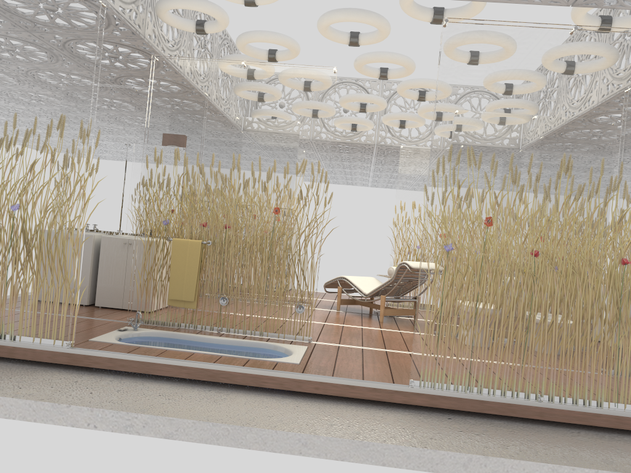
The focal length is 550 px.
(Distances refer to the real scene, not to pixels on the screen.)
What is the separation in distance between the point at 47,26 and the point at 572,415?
15.4 feet

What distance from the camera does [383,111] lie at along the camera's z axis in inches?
400

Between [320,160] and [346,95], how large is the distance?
3081 mm

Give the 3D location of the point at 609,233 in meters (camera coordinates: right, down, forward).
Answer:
(2.00, -0.02, 3.72)

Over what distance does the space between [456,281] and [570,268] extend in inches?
30.3

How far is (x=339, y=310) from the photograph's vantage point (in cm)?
765

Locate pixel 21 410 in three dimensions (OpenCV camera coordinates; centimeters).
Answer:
(-180, 106, 334)

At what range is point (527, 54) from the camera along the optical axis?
149 inches

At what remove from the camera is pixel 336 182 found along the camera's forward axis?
56.3 ft

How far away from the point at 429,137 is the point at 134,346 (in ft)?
23.9

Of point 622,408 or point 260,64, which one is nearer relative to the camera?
point 622,408

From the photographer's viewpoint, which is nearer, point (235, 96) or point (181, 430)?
point (181, 430)

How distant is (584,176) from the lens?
3739mm

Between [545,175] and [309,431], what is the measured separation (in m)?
2.32

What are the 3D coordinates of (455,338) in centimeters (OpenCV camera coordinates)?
(97, 71, 380)

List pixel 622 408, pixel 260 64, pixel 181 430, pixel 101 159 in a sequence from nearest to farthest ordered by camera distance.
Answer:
pixel 181 430
pixel 622 408
pixel 260 64
pixel 101 159

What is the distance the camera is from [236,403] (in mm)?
3643

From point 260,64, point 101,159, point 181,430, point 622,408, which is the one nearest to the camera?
point 181,430

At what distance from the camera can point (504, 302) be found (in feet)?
12.4

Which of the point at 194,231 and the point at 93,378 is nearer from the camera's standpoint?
the point at 93,378

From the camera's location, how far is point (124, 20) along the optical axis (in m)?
4.98

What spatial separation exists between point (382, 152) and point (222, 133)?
597cm

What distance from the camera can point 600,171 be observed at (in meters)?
3.73
